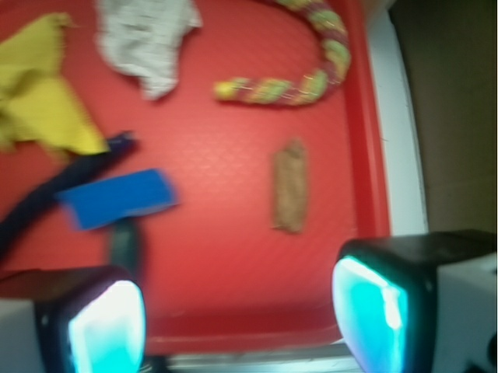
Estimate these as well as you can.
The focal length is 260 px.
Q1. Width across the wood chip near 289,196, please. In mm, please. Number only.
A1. 25

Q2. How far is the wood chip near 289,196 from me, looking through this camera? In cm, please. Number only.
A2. 18.3

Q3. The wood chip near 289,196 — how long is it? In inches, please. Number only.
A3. 2.6

